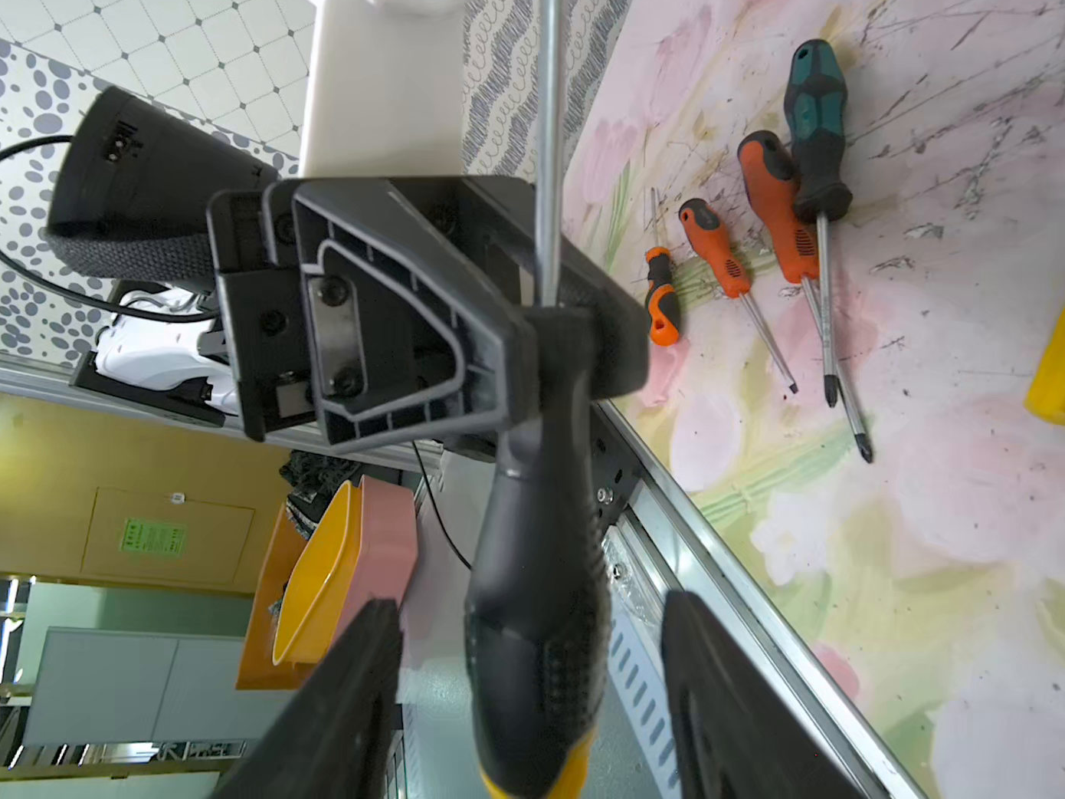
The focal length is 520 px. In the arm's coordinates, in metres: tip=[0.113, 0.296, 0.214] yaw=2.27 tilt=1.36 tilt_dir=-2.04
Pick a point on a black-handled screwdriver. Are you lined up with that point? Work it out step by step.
Black-handled screwdriver: at (538, 595)
Spot straight below the gripper: (527, 622)
Error right in the image: about 0.008 m
Error up in the image: about 0.002 m
Image right, in the arm's axes = (cos(yaw), sin(yaw)) = (cos(2.27), sin(2.27)) = (-0.644, 0.765)
Image up, in the arm's axes = (-sin(yaw), cos(yaw)) = (-0.765, -0.644)
Move = error right * image right + error up * image up = 0.008 * (-0.644, 0.765) + 0.002 * (-0.765, -0.644) = (-0.007, 0.005) m
Target = tip + move = (0.113, 0.296) + (-0.007, 0.005) = (0.106, 0.301) m
Distance to move = sqrt((-0.007)^2 + 0.005^2) = 0.009 m
Lined up (within 0.02 m)? 0.009 < 0.02, so yes
